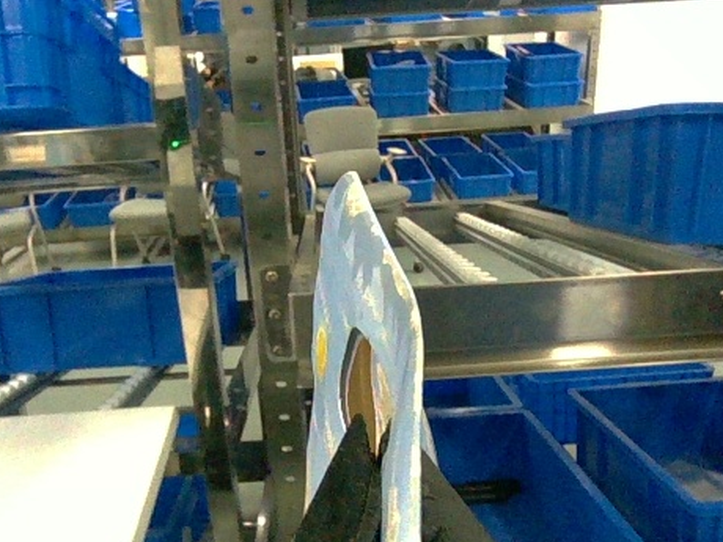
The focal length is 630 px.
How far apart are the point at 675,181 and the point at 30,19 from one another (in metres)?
0.764

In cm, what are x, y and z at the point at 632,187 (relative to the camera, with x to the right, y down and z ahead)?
(37.0, -11.4, 89.8)

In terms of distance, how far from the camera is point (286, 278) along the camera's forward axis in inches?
29.71

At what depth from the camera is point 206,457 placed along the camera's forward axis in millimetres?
784

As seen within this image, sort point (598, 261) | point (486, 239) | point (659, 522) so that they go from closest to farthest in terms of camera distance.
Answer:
point (598, 261) < point (659, 522) < point (486, 239)

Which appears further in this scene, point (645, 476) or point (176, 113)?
point (645, 476)

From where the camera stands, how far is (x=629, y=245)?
920mm

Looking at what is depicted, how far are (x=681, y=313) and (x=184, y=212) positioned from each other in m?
0.528

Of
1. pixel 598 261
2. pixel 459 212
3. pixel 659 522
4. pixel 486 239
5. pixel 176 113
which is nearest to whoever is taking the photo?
pixel 176 113

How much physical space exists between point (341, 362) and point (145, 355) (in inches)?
46.39

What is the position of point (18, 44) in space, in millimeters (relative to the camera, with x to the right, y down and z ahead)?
(-359, -238, 643)

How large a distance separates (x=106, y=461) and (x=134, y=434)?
5.6 cm

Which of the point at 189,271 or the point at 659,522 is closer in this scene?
the point at 189,271

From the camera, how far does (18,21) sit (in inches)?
25.21

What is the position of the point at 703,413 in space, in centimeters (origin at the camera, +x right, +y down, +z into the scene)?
(71.3, 30.1, 136.3)

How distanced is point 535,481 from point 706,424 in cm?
43.7

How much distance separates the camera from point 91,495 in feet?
2.028

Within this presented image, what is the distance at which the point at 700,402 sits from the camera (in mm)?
1358

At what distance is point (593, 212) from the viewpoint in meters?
1.019

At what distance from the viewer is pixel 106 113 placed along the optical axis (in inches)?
31.96

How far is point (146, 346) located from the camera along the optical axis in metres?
1.208

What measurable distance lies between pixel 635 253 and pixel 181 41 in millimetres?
657

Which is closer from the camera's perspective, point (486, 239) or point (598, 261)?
point (598, 261)
